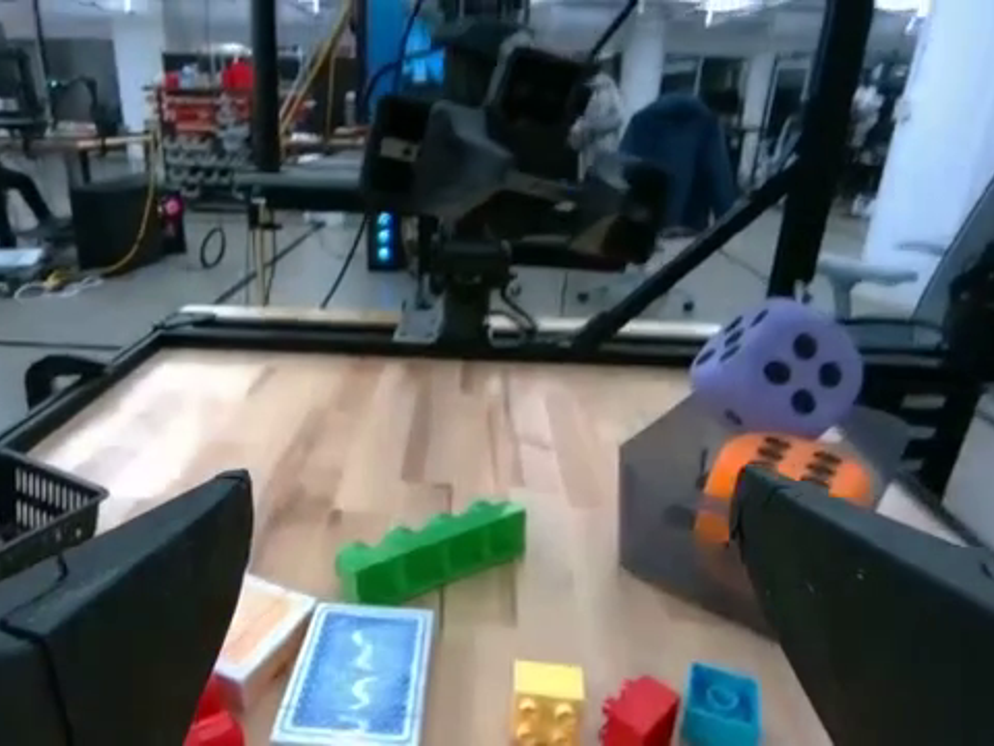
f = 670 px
Input: Which side of the image would the yellow block at column 547, row 682 move toward on its way to the orange block at column 800, row 458, the left or the right?
Output: right
Input: Right or left — which way should the gripper go to line up with the small blue block at column 723, row 707?
Output: right
Input: Do the jaws appear to the left of the red block at column 640, row 711? (Y/N)
Output: Y
